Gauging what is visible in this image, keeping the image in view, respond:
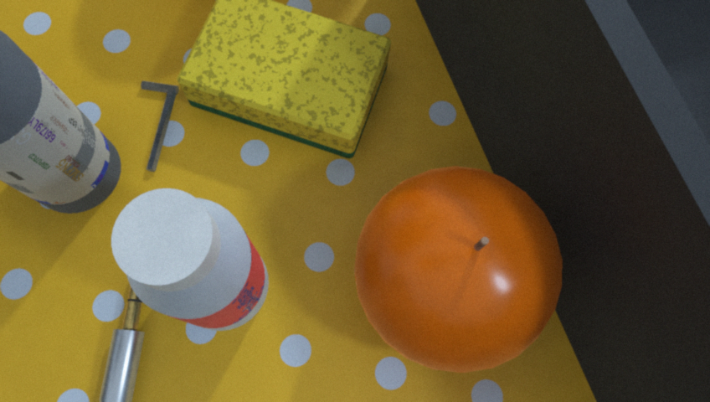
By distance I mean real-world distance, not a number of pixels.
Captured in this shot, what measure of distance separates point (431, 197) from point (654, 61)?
8.1 centimetres

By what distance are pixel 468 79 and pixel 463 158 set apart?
1.53 inches

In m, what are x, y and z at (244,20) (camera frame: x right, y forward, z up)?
(-0.054, 0.270, 0.087)

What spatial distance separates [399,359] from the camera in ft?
0.825

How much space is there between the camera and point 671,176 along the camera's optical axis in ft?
0.513

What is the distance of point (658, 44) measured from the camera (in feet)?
0.989

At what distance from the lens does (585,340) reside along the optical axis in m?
0.240

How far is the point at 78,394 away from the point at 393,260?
0.507ft

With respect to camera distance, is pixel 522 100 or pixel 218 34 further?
pixel 218 34

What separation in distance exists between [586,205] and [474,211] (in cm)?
4.4

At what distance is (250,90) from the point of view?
259 millimetres

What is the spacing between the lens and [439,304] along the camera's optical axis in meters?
0.190

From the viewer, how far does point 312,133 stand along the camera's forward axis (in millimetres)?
263

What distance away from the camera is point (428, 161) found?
0.919ft

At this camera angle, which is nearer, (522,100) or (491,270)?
(491,270)

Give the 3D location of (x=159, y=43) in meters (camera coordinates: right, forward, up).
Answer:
(-0.103, 0.295, 0.083)

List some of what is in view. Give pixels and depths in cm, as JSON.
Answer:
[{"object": "hex key", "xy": [162, 120], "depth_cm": 27.7}, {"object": "plug", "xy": [124, 355], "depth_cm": 23.6}]

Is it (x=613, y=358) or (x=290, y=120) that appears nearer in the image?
(x=613, y=358)
